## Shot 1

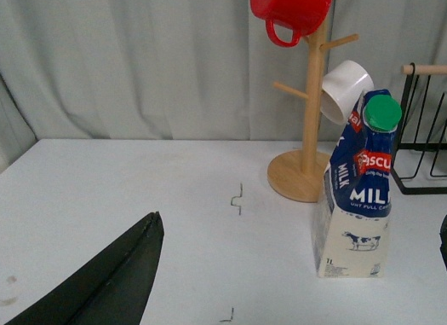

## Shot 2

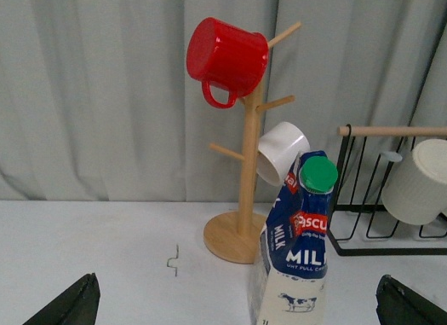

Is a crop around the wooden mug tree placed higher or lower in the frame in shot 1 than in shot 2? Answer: Higher.
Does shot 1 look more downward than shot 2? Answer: Yes.
